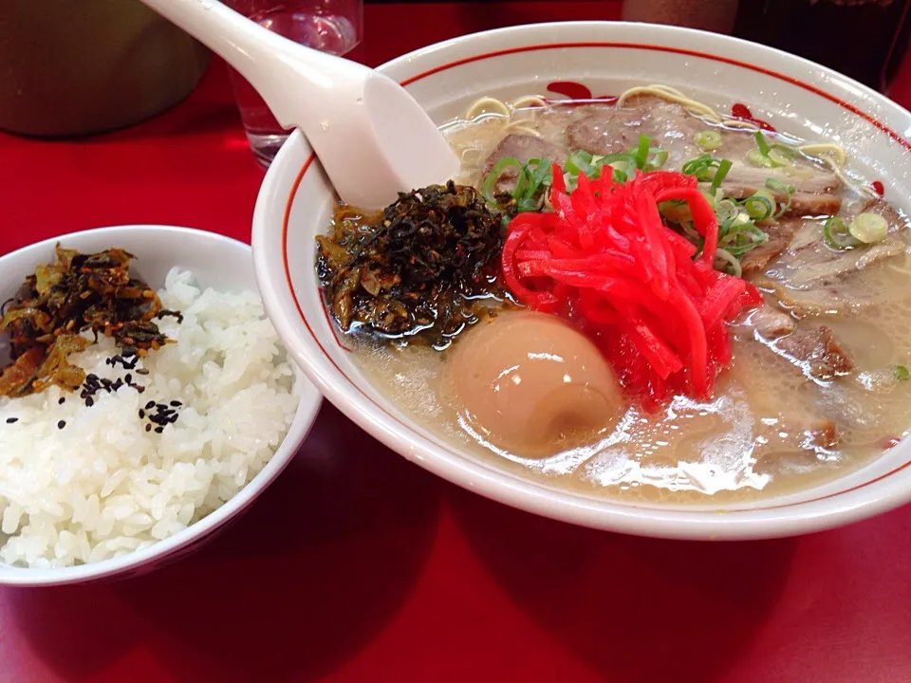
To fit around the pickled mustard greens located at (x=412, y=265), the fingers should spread 5.6 centimeters.
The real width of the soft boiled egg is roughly 3.8 centimeters.
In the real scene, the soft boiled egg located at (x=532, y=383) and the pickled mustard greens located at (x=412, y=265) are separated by 5.7 centimeters, point to point.
